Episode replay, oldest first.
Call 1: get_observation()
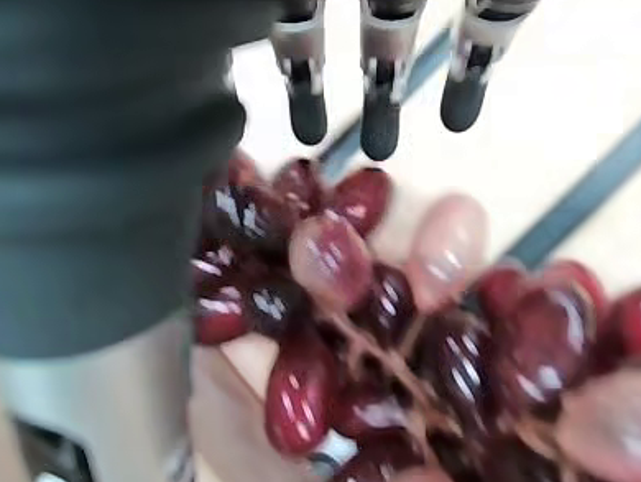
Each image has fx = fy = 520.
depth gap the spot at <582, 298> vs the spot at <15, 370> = 6 cm
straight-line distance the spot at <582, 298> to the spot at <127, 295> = 10 cm
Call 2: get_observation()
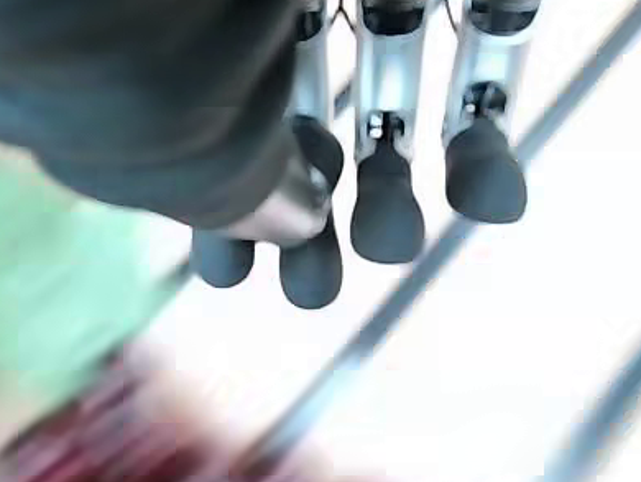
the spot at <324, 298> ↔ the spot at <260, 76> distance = 7 cm
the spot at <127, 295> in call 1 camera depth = 6 cm
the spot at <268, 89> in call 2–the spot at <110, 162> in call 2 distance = 2 cm
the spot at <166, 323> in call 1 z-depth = 7 cm
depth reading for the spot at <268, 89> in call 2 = 6 cm
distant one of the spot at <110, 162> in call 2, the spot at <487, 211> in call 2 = the spot at <487, 211> in call 2
